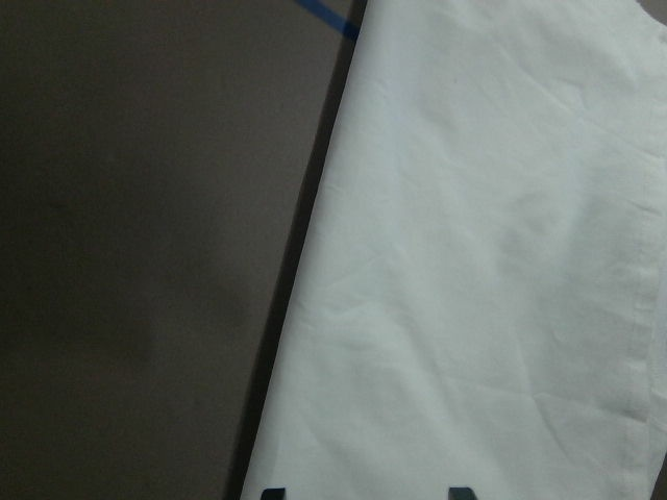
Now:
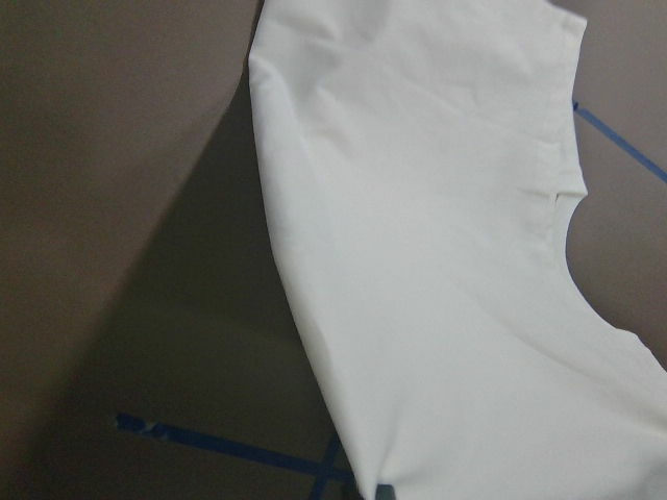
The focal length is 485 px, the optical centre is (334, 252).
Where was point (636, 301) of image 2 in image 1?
out of view
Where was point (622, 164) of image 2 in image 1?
out of view
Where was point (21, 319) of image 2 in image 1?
out of view
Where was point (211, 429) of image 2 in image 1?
out of view
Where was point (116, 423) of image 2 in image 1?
out of view
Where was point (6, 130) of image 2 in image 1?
out of view
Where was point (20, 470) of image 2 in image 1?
out of view
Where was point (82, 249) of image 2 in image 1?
out of view
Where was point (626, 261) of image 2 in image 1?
out of view
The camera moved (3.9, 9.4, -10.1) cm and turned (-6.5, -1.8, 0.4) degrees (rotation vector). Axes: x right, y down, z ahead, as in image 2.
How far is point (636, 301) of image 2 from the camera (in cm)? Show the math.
Match in image 1: out of view, so can't triangulate
Estimated depth ≈ 52.1 cm
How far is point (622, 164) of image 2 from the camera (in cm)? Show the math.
Match in image 1: out of view, so can't triangulate
Estimated depth ≈ 51.3 cm
